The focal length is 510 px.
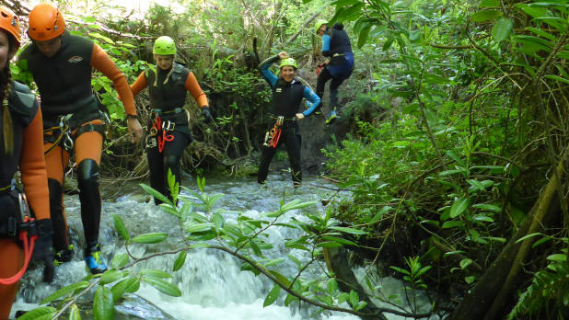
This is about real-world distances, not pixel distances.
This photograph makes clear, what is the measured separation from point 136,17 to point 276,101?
3.59m

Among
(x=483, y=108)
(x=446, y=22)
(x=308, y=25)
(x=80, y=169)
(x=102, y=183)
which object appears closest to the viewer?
(x=483, y=108)

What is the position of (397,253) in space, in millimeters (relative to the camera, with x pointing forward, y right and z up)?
(4209, 932, -770)

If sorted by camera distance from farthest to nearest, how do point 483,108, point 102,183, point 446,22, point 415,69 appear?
point 102,183 > point 446,22 > point 483,108 > point 415,69

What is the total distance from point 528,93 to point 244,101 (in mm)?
10489

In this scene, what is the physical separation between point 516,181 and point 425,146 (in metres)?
0.95

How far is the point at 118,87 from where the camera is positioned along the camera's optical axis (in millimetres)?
5272

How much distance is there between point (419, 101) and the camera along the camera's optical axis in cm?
251

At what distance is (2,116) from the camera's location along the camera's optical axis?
294 cm

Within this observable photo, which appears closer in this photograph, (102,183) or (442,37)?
(442,37)

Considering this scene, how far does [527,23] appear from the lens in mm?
2693

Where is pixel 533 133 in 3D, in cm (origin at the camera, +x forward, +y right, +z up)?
(292, 145, 15)

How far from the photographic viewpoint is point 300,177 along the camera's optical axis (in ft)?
30.6

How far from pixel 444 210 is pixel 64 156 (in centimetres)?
360

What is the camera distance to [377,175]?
11.7ft

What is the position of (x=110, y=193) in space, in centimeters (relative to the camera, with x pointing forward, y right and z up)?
(936, -311, -60)

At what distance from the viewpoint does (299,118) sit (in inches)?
379

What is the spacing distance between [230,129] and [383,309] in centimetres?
987

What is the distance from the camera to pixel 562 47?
5.50 feet

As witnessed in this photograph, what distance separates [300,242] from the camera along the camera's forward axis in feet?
7.51

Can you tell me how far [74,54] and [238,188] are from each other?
18.9ft

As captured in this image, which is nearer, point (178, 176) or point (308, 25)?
point (178, 176)
